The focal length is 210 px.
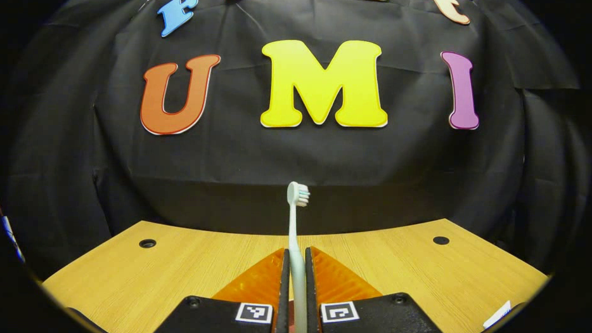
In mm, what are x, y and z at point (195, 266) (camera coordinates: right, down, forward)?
(-229, 256, 367)

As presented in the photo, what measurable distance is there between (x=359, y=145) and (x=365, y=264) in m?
0.331

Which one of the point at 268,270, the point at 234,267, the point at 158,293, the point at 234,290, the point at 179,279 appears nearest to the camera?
the point at 234,290

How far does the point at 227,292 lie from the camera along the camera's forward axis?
7.2 centimetres

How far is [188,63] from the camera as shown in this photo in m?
0.505

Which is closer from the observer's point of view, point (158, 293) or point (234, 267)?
point (158, 293)

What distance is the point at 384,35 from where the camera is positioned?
46.7 centimetres

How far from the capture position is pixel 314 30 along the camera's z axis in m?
0.474

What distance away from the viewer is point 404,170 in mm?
506

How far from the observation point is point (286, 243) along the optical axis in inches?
20.00

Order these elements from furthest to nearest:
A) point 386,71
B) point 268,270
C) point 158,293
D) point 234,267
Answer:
1. point 386,71
2. point 234,267
3. point 158,293
4. point 268,270

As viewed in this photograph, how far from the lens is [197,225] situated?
1.794 ft

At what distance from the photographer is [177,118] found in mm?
514

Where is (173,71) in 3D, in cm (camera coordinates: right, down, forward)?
(-40.2, -35.3, 50.8)

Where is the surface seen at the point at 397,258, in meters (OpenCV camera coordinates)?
(0.238, 0.248, 0.392)

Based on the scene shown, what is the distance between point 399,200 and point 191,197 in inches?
23.77

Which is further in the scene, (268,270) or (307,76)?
(307,76)

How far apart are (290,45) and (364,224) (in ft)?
2.037

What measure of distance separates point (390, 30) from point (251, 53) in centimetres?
45.6

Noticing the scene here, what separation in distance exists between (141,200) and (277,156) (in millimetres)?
523

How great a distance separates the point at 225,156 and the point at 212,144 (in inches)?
2.17

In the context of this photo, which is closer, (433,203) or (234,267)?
(234,267)

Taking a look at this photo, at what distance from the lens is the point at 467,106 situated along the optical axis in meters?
0.431
